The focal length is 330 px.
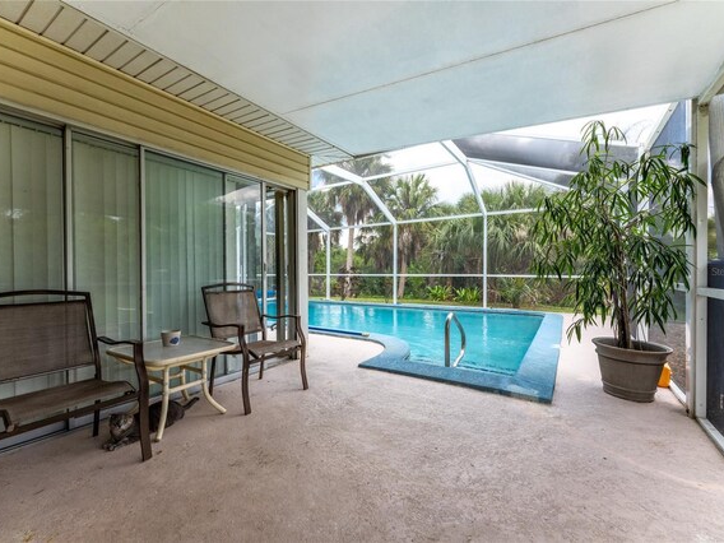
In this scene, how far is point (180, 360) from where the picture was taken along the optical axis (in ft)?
7.34

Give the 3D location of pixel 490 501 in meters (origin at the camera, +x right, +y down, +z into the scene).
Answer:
(0.64, 1.16, 1.71)

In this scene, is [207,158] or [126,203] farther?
[207,158]

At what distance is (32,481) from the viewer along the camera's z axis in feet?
5.88

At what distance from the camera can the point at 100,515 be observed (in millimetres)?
1545

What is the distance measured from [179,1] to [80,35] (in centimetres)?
87

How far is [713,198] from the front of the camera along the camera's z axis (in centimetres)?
257

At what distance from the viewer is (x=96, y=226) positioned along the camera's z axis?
2.51 meters

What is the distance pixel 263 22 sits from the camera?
6.40ft

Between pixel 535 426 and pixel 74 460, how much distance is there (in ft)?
10.2

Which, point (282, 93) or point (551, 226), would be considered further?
point (551, 226)

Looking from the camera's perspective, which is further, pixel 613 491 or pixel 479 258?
pixel 479 258

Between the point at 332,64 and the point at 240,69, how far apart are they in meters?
0.70

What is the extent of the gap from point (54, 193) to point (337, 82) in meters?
2.24

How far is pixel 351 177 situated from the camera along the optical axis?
22.6 feet

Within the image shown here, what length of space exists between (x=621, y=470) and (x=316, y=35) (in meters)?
3.18

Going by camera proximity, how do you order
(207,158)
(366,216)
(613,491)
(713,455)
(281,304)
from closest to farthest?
(613,491) → (713,455) → (207,158) → (281,304) → (366,216)

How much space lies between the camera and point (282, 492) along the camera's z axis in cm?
174

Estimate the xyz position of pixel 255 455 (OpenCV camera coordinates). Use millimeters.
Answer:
(-681, 1171, 2090)

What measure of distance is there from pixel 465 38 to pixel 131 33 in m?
2.12

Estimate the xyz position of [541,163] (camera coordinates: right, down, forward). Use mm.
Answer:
(2906, -1759, 5548)

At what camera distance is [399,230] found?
12707 mm

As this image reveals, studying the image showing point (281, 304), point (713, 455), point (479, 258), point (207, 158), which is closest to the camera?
point (713, 455)
